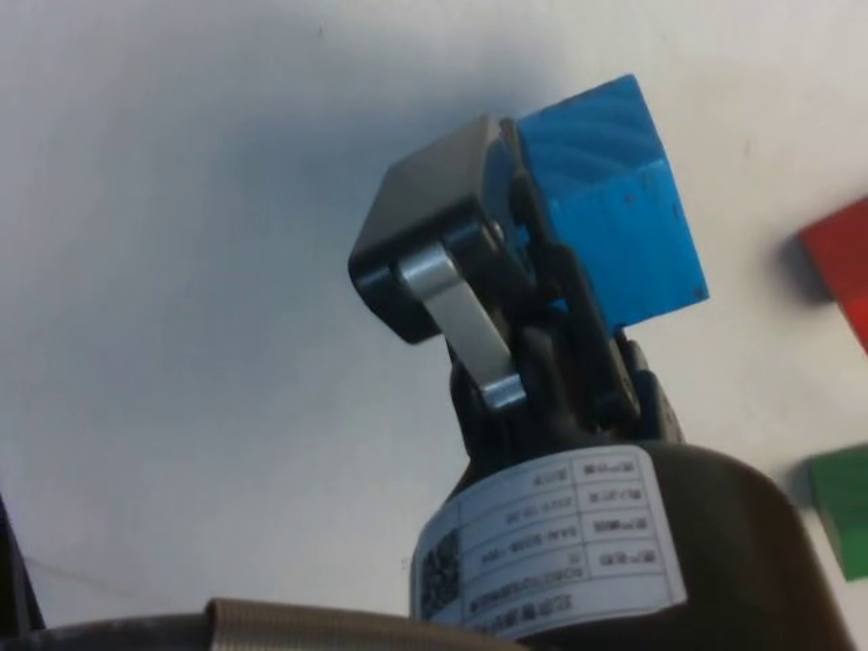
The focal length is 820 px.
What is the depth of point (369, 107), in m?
0.308
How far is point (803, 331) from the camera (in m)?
0.384
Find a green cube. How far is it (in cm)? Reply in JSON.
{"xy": [838, 474], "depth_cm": 43.3}
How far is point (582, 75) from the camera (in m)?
0.300
